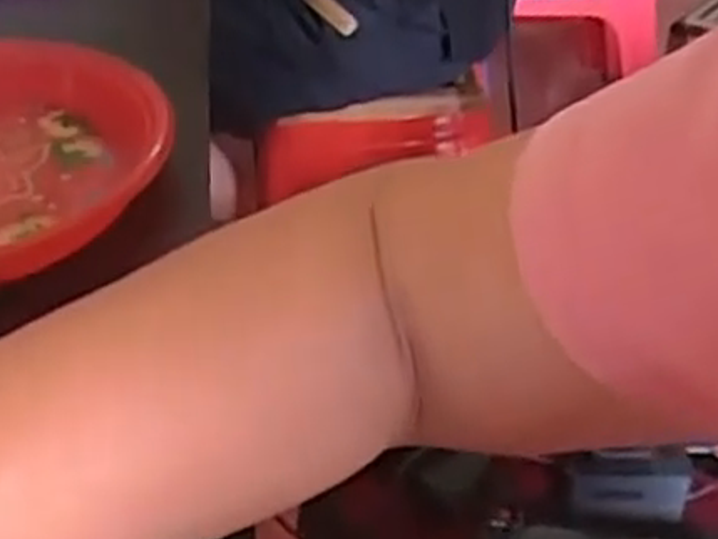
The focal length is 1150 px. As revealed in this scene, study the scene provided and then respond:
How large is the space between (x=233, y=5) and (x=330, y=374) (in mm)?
916

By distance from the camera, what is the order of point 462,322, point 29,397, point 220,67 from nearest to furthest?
point 29,397
point 462,322
point 220,67

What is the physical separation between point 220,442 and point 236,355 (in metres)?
0.025

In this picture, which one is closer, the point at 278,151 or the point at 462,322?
the point at 462,322

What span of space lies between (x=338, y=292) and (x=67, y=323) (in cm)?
7.8

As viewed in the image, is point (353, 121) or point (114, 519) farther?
point (353, 121)

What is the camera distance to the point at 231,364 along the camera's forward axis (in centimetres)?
31.2

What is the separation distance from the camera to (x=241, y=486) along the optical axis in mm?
333

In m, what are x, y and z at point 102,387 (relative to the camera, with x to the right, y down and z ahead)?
(-0.068, 0.032, 0.302)

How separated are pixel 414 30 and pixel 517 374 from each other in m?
0.906

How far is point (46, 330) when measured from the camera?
0.320 metres

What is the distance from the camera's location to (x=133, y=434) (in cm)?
30.0

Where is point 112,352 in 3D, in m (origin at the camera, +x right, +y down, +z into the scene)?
(-0.067, 0.023, 0.310)

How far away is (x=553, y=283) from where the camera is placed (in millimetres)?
288

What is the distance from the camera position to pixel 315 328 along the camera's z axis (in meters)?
0.322

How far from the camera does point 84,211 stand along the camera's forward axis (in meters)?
0.512

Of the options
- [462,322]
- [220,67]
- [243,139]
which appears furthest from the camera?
[243,139]

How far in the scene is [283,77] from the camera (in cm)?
117.5

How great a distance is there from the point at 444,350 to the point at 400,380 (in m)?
0.020

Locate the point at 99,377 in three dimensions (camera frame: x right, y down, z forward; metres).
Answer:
(-0.069, 0.029, 0.303)

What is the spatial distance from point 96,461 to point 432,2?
0.954 m

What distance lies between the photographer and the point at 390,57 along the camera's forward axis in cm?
122.0

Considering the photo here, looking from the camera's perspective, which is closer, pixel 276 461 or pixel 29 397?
pixel 29 397
